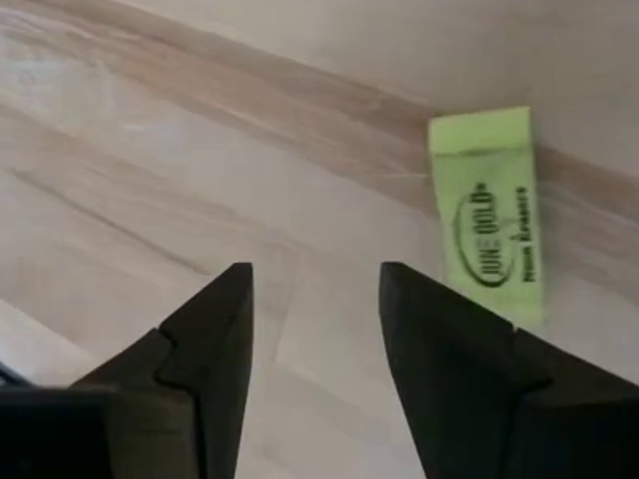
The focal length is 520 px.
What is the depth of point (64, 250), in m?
0.194
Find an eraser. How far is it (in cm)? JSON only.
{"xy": [487, 212], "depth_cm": 11.0}
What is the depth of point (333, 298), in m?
0.144
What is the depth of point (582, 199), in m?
0.105
